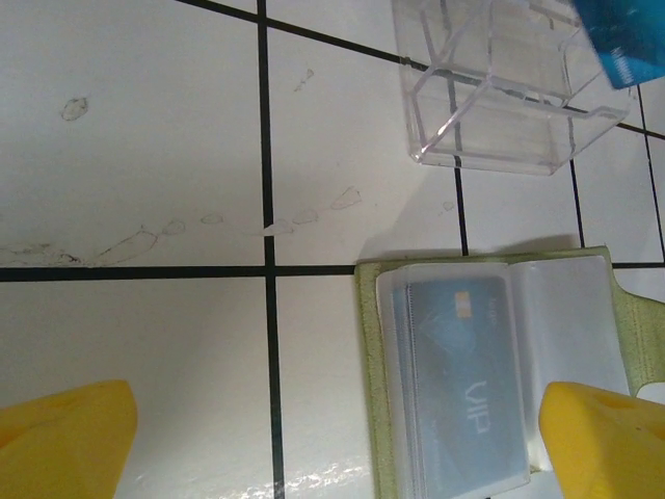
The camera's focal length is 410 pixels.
Straight-line distance, the surface at (338, 315) to the surface at (250, 248): 4.3cm.
Measured from the camera, the surface at (193, 199) is 14.1cm away.
A string stretched from the surface at (193, 199) to the surface at (235, 163) would measure 2.1cm.
The estimated depth of the surface at (326, 346) from the camera is 15.7cm.
Looking through the camera, the surface at (338, 315) is about 16.2cm away.
